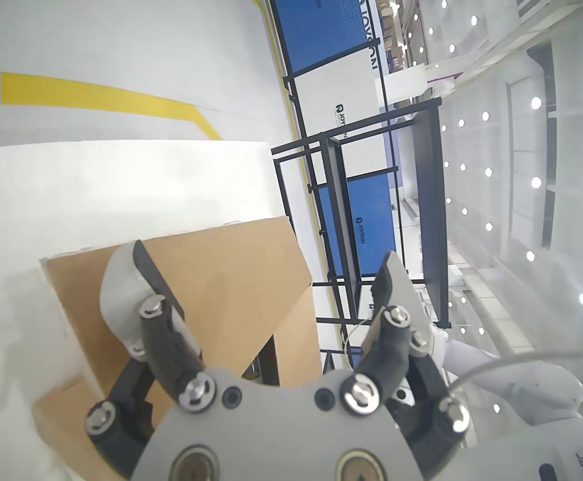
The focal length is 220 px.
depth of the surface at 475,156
437.4cm
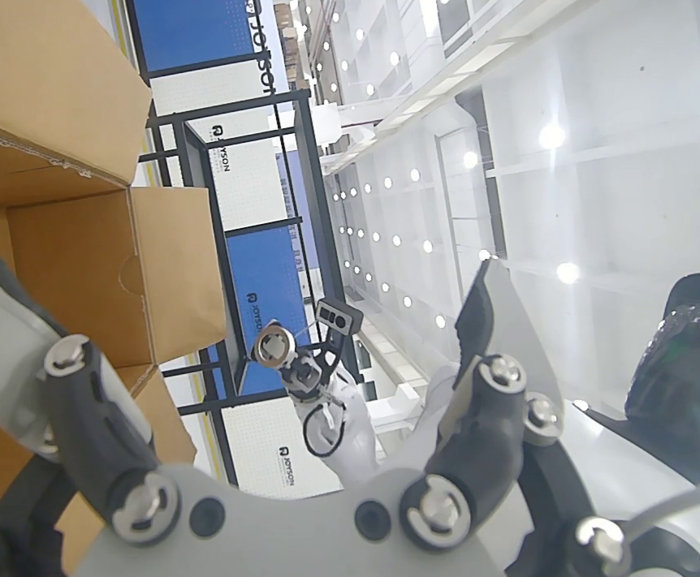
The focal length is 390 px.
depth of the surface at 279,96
95.0cm
